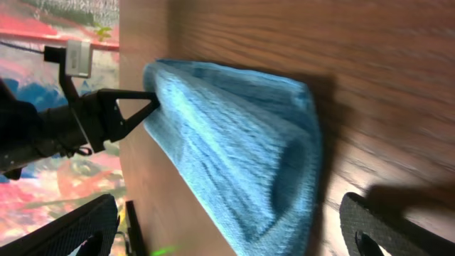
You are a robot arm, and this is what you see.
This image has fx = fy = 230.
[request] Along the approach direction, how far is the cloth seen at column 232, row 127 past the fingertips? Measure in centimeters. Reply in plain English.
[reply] The remaining forward travel before the fingers are even with the cloth seen at column 232, row 127 is 4.7 centimeters.
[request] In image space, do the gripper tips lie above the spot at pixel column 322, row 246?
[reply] Yes.
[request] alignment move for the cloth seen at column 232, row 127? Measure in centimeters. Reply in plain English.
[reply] Before approaching the cloth seen at column 232, row 127, the arm must first move 0.4 centimeters to the right and 1.6 centimeters up.
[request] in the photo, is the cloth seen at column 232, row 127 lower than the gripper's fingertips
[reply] No.
